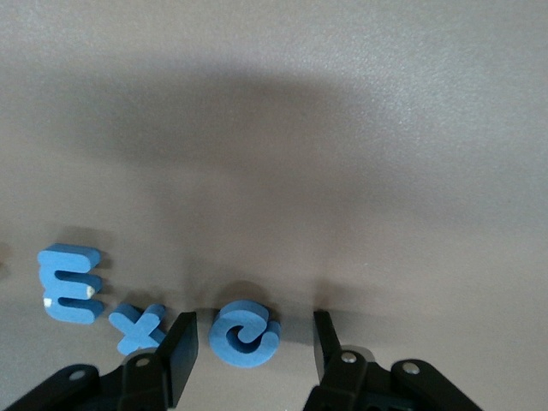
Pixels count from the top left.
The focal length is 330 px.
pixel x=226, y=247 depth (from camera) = 6 inches
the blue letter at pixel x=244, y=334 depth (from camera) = 6 inches
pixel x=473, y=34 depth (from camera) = 4 inches
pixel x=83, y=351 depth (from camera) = 7 inches
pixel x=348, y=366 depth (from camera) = 4 inches
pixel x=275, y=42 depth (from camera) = 5 inches
